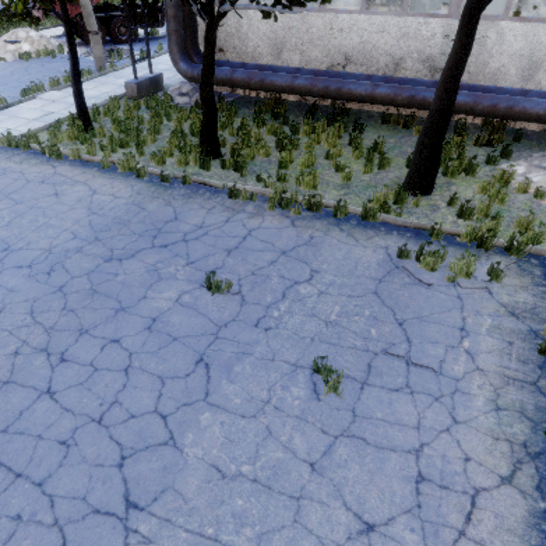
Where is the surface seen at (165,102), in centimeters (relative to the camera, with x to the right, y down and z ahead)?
(-390, -590, 1668)

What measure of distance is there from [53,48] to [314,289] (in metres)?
24.0

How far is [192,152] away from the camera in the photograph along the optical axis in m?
12.5

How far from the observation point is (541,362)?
681cm

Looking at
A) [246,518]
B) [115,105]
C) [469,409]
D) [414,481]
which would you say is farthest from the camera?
[115,105]

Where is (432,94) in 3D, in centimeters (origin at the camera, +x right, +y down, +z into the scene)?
(444, -492, 1413)

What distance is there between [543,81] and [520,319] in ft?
33.7

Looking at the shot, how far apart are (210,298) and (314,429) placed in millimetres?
3156

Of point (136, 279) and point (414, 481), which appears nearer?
point (414, 481)

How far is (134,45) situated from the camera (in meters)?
25.8

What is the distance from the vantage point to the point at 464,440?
5.56 meters

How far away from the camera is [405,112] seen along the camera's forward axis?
54.7 ft

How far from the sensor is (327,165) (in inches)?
506

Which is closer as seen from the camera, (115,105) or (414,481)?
(414,481)

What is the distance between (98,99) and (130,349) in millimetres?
14355

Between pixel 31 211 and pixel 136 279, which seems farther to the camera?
pixel 31 211

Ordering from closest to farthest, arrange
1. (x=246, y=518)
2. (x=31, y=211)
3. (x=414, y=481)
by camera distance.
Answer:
(x=246, y=518), (x=414, y=481), (x=31, y=211)

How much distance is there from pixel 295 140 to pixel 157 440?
33.8 feet

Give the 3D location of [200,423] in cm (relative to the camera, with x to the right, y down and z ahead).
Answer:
(-95, 198, 553)

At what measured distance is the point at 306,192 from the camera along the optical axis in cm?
1143

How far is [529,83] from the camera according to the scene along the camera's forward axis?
49.2 feet

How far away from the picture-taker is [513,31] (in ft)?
47.9

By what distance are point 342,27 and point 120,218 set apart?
34.8 ft
